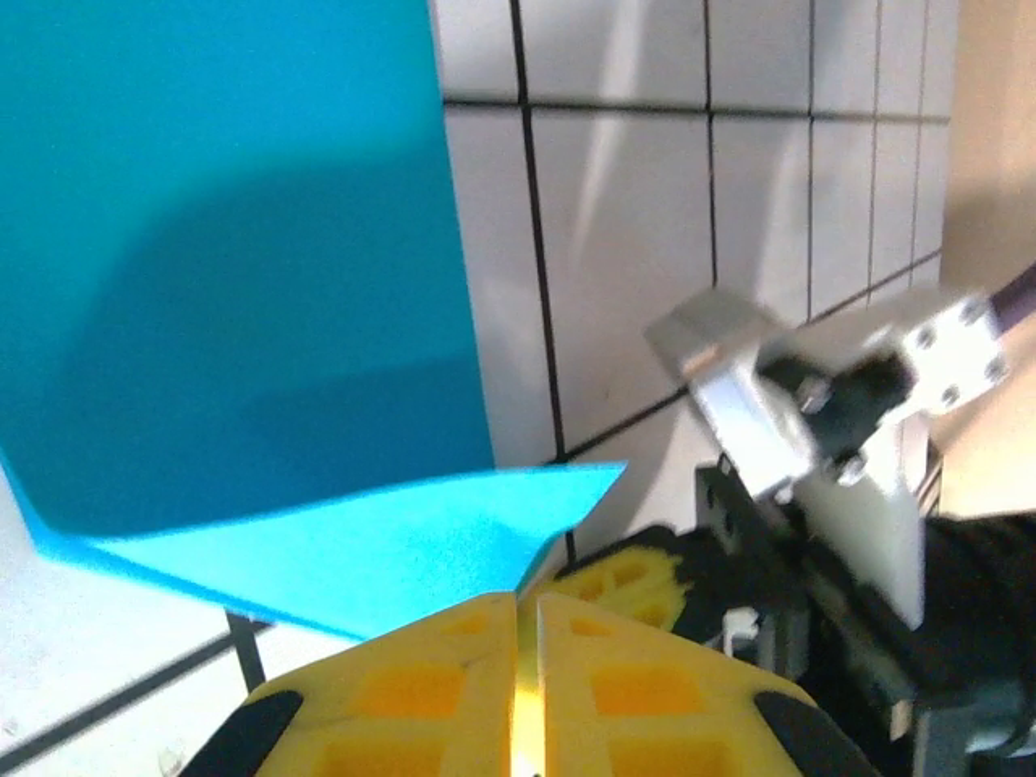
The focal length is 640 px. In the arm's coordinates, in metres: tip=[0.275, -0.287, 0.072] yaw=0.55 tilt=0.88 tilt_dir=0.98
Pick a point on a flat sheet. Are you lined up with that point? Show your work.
Flat sheet: pixel (227, 242)
Spot straight below the gripper: (327, 537)
Gap right in the picture ≈ -0.014 m
Gap up in the picture ≈ 0.058 m
Picture right, in the arm's axes = (cos(yaw), sin(yaw)) = (cos(0.55), sin(0.55)) = (0.853, 0.523)
Picture up, in the arm's axes = (-sin(yaw), cos(yaw)) = (-0.523, 0.853)
Move = gap right × picture right + gap up × picture up = -0.014 × (0.853, 0.523) + 0.058 × (-0.523, 0.853) = (-0.042, 0.042) m
Target = tip + move = (0.275, -0.287) + (-0.042, 0.042) = (0.233, -0.245) m
Length of the move = √((-0.042)² + 0.042²) = 0.059 m
Lined up (within 0.02 m)? 0.059 ≥ 0.02, so no
